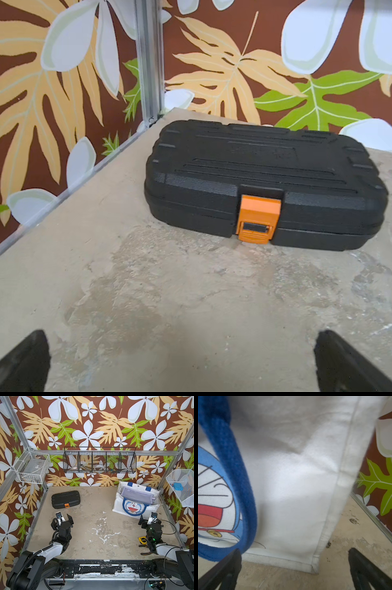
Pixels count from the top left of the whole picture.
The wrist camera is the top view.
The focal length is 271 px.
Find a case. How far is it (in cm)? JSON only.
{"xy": [262, 165], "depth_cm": 28.0}
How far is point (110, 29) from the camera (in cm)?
42.3
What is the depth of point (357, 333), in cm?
22.0
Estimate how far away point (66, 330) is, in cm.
22.3
